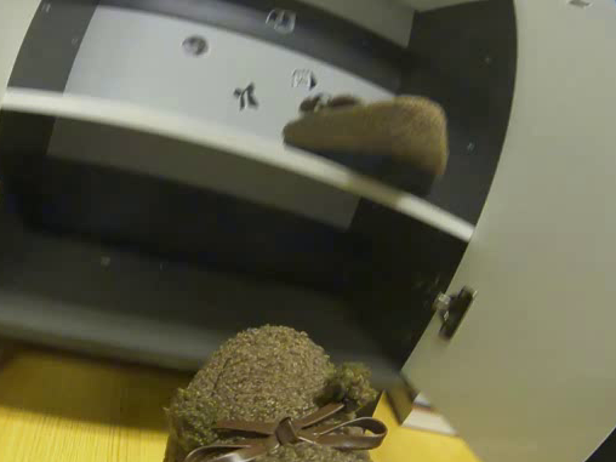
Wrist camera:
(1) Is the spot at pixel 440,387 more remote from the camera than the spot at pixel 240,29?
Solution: nope
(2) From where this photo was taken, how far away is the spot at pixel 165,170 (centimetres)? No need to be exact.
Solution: 53
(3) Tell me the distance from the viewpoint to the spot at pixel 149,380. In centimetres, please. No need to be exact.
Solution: 39
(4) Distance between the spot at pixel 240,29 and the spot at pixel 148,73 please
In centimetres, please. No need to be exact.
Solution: 17
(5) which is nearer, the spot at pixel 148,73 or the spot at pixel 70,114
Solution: spot at pixel 70,114
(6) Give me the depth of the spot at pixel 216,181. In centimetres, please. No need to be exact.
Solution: 56
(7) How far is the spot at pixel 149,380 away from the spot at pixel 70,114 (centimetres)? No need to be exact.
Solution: 34
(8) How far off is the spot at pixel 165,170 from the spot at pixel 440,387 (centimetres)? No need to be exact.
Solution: 48
